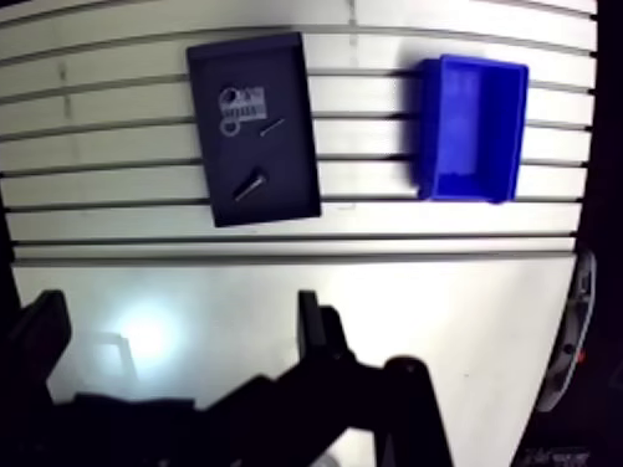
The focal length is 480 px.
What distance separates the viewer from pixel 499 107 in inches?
20.05

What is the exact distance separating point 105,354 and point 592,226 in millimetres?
1680

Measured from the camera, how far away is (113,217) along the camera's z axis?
567 millimetres

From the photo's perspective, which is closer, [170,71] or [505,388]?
[170,71]

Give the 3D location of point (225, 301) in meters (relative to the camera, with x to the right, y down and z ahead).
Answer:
(-0.110, 0.087, 0.603)

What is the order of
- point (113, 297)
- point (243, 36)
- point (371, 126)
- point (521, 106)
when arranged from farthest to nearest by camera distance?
point (113, 297), point (371, 126), point (243, 36), point (521, 106)

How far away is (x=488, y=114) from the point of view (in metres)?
0.535

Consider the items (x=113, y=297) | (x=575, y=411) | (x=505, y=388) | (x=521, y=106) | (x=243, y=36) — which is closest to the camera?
(x=521, y=106)

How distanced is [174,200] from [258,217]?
10.7 cm

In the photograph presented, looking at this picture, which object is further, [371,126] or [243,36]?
[371,126]

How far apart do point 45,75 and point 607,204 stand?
5.940 ft

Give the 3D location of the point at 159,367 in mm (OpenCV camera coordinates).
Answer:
(-214, 191, 636)

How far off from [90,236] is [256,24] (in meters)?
0.340

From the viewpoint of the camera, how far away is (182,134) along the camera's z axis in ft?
1.757

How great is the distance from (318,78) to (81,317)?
0.448m

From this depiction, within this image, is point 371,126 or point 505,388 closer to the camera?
point 371,126

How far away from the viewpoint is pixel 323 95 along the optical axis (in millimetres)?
527

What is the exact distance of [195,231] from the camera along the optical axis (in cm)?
57.9

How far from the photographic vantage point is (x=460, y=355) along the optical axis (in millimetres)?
650

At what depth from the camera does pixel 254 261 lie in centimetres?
58.9

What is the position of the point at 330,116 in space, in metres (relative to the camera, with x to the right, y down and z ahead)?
(0.023, -0.136, 0.543)

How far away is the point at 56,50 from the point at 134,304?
0.349m

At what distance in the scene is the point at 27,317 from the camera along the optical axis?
13.4 centimetres
